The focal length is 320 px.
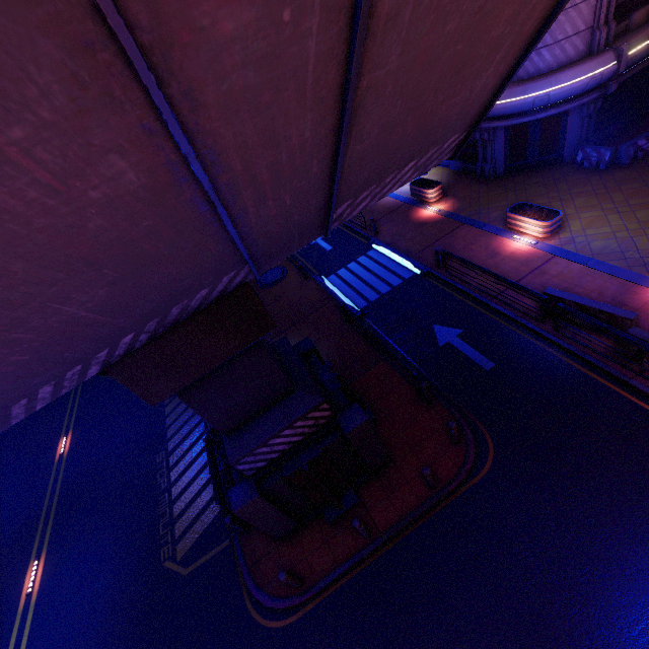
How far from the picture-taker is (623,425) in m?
8.67

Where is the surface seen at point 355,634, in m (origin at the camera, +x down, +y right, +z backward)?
(7.38, 0.74, -7.73)

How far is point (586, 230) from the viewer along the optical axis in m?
13.7

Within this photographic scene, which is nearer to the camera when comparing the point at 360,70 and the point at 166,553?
the point at 360,70

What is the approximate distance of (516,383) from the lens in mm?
10469

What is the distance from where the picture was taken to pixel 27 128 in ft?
5.35

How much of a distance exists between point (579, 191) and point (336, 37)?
18.6m

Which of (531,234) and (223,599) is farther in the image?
(531,234)

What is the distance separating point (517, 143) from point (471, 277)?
9.51 meters

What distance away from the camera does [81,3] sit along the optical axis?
1347mm

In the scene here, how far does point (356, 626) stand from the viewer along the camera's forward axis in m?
7.82

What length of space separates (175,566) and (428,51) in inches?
544

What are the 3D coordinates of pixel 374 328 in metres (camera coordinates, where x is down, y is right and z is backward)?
(0.16, 2.24, -14.47)

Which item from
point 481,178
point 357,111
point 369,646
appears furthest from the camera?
point 481,178

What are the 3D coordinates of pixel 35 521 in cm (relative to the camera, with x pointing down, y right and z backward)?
(837, -1224, -1377)

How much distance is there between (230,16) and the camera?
1.72 m

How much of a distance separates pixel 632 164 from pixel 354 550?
20.7 meters

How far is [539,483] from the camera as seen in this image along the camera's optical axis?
8461 millimetres

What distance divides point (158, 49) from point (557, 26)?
771 inches

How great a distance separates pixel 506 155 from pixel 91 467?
2654cm

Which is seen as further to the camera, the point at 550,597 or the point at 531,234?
the point at 531,234

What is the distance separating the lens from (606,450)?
332 inches

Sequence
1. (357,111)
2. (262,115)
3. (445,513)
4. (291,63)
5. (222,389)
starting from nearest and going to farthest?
(291,63)
(262,115)
(357,111)
(222,389)
(445,513)
